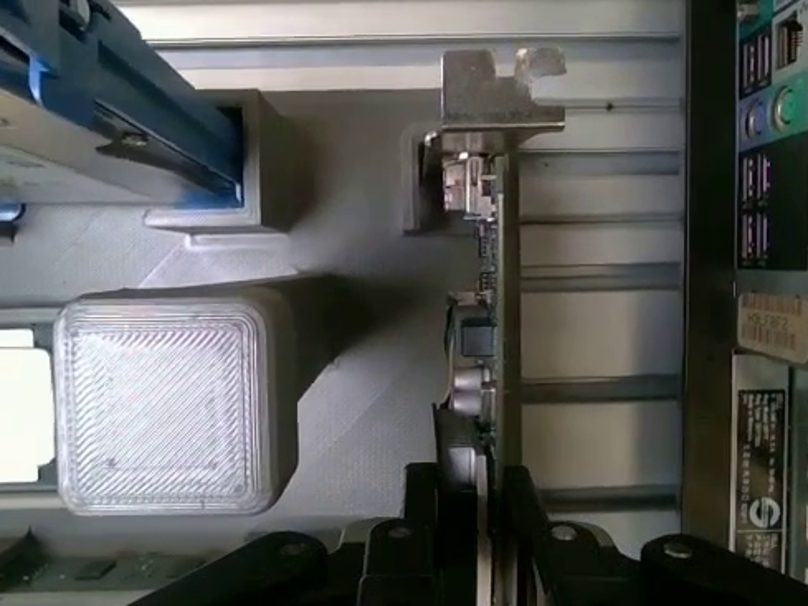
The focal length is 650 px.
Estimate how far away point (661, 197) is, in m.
0.226
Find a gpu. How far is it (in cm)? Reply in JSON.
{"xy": [478, 327], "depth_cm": 14.9}
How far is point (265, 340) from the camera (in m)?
0.082
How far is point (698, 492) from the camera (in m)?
0.213
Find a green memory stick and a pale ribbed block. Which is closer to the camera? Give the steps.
Green memory stick: pixel (90, 570), depth ≈ 21.1 cm
Pale ribbed block: pixel (164, 403), depth ≈ 7.9 cm
Depths: 7.9 < 21.1
Closer to the camera: pale ribbed block
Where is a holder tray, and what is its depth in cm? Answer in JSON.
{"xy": [362, 362], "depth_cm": 22.3}
